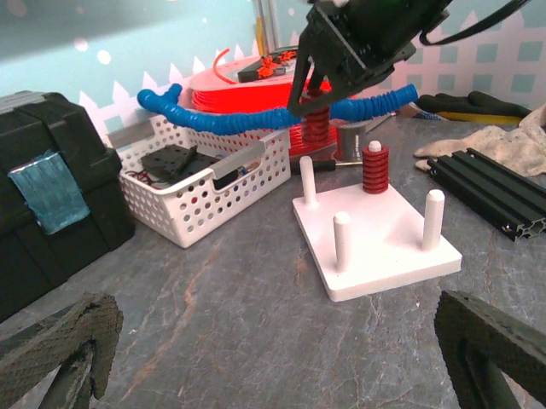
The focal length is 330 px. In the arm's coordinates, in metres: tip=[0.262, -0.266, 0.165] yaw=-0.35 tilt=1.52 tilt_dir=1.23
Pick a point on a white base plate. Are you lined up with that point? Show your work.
White base plate: at (389, 260)
Spot straight below the gripper: below the image
Error right in the image ≈ 0.075 m
Error up in the image ≈ 0.175 m
Image right, in the arm's axes = (cos(yaw), sin(yaw)) = (cos(-0.35), sin(-0.35)) = (0.939, -0.343)
Image up, in the arm's axes = (-sin(yaw), cos(yaw)) = (0.343, 0.939)
Move = error right × image right + error up × image up = 0.075 × (0.939, -0.343) + 0.175 × (0.343, 0.939) = (0.130, 0.139) m
Target = tip + move = (0.262, -0.266) + (0.130, 0.139) = (0.392, -0.127) m
Distance to move = √(0.130² + 0.139²) = 0.190 m
Lined up (within 0.02 m)? 0.190 ≥ 0.02, so no
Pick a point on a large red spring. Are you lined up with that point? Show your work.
Large red spring: at (374, 153)
Spot straight below the gripper: below the image
Error right in the image ≈ 0.094 m
Error up in the image ≈ 0.292 m
Image right, in the arm's axes = (cos(yaw), sin(yaw)) = (cos(-0.35), sin(-0.35)) = (0.939, -0.343)
Image up, in the arm's axes = (-sin(yaw), cos(yaw)) = (0.343, 0.939)
Move = error right × image right + error up × image up = 0.094 × (0.939, -0.343) + 0.292 × (0.343, 0.939) = (0.188, 0.242) m
Target = tip + move = (0.262, -0.266) + (0.188, 0.242) = (0.450, -0.024) m
Distance to move = √(0.188² + 0.242²) = 0.306 m
Lined up (within 0.02 m)? 0.306 ≥ 0.02, so no
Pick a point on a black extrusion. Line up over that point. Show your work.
Black extrusion: at (505, 198)
Spot straight below the gripper: below the image
Error right in the image ≈ 0.212 m
Error up in the image ≈ 0.237 m
Image right, in the arm's axes = (cos(yaw), sin(yaw)) = (cos(-0.35), sin(-0.35)) = (0.939, -0.343)
Image up, in the arm's axes = (-sin(yaw), cos(yaw)) = (0.343, 0.939)
Move = error right × image right + error up × image up = 0.212 × (0.939, -0.343) + 0.237 × (0.343, 0.939) = (0.280, 0.150) m
Target = tip + move = (0.262, -0.266) + (0.280, 0.150) = (0.542, -0.116) m
Distance to move = √(0.280² + 0.150²) = 0.318 m
Lined up before moving (within 0.02 m)? 0.318 ≥ 0.02, so no
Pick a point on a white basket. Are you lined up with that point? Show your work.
White basket: at (184, 210)
Spot straight below the gripper: below the image
Error right in the image ≈ -0.125 m
Error up in the image ≈ 0.258 m
Image right, in the arm's axes = (cos(yaw), sin(yaw)) = (cos(-0.35), sin(-0.35)) = (0.939, -0.343)
Image up, in the arm's axes = (-sin(yaw), cos(yaw)) = (0.343, 0.939)
Move = error right × image right + error up × image up = -0.125 × (0.939, -0.343) + 0.258 × (0.343, 0.939) = (-0.029, 0.285) m
Target = tip + move = (0.262, -0.266) + (-0.029, 0.285) = (0.233, 0.019) m
Distance to move = √((-0.029)² + 0.285²) = 0.286 m
Lined up (within 0.02 m)? 0.286 ≥ 0.02, so no
